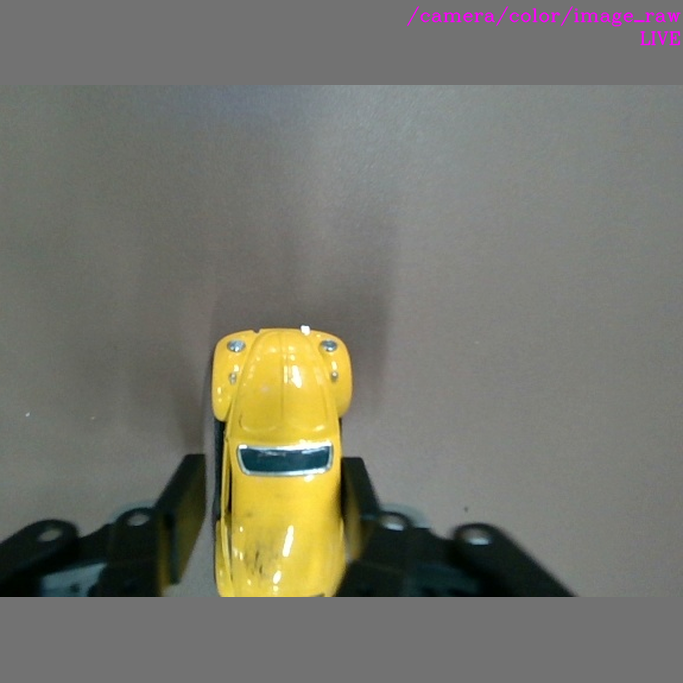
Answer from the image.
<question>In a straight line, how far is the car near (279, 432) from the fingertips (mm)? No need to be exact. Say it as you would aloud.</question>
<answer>Forty-two millimetres.</answer>
